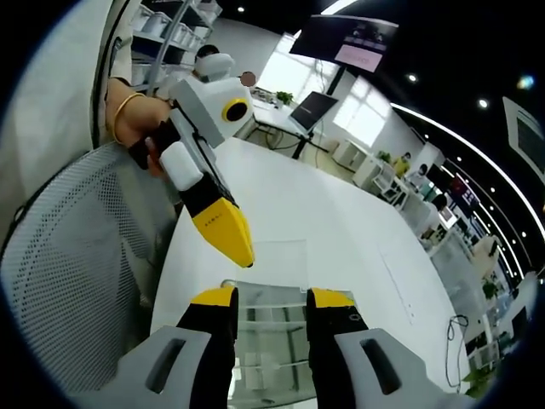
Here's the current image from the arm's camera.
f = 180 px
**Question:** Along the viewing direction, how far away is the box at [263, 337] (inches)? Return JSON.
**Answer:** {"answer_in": 7.8}

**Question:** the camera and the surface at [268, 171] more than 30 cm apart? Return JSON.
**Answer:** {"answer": true}

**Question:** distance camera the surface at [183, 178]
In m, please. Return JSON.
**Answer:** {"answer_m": 0.094}

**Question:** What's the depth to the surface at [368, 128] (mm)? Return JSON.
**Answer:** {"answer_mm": 4404}

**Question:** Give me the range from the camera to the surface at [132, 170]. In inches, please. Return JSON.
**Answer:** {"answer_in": 7.2}

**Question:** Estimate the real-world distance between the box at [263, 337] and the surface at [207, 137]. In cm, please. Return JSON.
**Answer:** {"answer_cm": 25.3}

